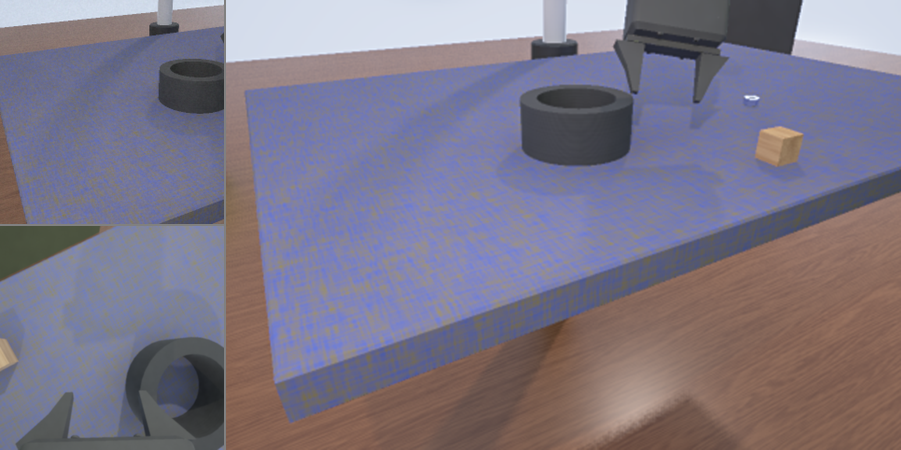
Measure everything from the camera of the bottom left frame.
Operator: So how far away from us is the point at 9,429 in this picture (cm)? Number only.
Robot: 18.0
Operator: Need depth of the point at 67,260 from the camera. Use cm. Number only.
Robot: 20.1
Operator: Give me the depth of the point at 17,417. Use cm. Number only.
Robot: 18.2
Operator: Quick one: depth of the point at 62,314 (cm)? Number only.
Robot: 19.6
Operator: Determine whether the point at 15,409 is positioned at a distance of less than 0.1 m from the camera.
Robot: No
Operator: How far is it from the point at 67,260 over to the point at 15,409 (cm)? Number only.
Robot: 16.8
